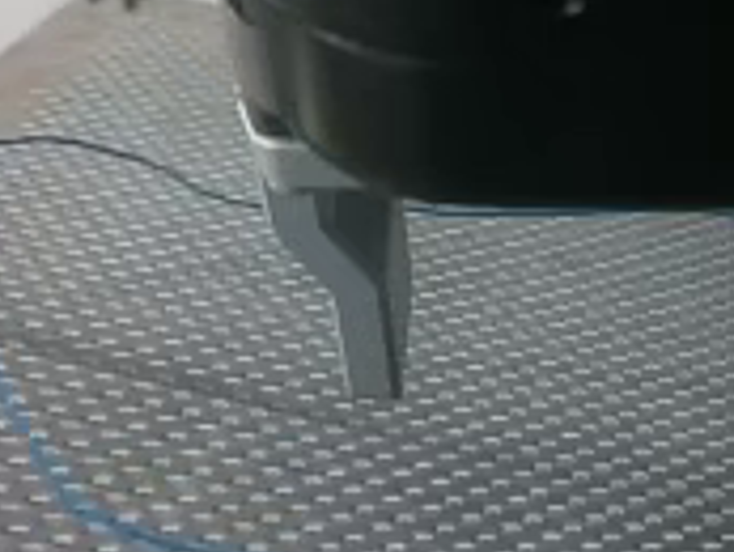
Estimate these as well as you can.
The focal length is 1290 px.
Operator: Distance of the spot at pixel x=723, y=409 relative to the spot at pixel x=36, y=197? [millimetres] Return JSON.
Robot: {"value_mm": 431}
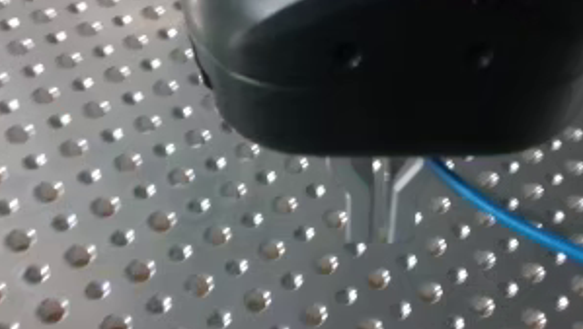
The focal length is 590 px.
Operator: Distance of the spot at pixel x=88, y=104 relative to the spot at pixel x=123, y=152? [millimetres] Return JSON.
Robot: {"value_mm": 27}
